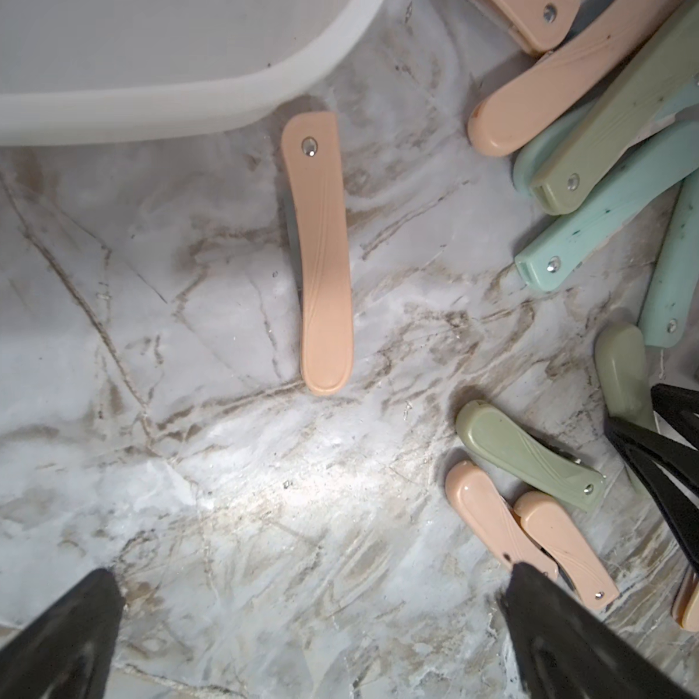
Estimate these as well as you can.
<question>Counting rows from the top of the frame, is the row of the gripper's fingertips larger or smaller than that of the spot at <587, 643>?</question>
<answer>smaller</answer>
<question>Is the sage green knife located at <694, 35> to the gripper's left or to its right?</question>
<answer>right</answer>
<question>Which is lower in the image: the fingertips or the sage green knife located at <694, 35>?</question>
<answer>the fingertips</answer>
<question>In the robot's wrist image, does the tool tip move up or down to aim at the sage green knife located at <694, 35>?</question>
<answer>up</answer>
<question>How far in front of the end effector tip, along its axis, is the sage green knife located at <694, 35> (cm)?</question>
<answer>12.1</answer>
